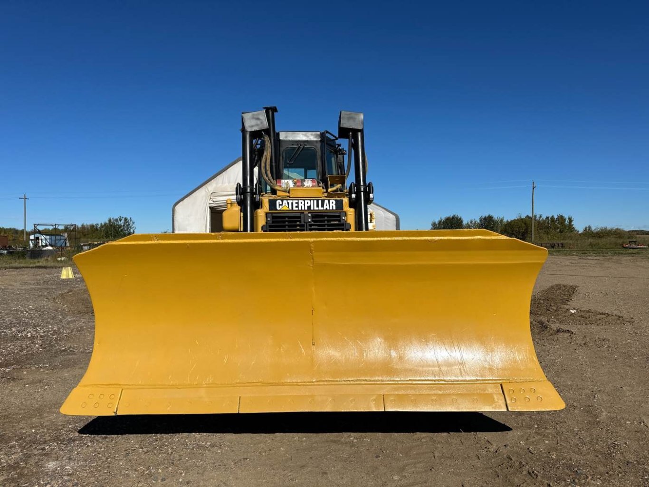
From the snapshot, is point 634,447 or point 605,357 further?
point 605,357

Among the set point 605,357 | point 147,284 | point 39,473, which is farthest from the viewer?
point 605,357

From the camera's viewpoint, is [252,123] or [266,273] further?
[252,123]

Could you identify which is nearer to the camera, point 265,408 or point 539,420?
point 265,408

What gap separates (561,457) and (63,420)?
3608 mm

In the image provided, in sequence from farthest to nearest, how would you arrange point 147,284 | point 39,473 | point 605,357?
point 605,357, point 147,284, point 39,473

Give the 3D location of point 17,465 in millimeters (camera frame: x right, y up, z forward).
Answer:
(-1886, -1368, 2717)

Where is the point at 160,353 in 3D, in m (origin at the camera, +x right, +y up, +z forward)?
(-1.17, -0.78, 3.14)

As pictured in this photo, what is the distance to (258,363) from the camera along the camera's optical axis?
10.2 feet

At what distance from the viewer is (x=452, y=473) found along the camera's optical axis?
2.62 meters

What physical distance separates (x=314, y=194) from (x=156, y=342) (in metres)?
3.36

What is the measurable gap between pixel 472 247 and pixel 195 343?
6.86 ft

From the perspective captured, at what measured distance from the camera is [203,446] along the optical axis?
2980 mm

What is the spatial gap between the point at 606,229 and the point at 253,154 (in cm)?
5084

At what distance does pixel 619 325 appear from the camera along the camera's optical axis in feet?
22.9

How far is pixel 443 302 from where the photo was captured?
326cm

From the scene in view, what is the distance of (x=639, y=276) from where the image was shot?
1494 centimetres

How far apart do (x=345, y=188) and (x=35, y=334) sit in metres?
5.23

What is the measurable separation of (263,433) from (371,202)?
137 inches

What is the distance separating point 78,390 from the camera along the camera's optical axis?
9.80 ft

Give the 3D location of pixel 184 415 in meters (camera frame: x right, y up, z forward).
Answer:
(-1.13, -1.38, 3.56)

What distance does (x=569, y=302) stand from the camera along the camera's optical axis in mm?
9422

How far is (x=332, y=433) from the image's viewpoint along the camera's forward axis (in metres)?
3.19
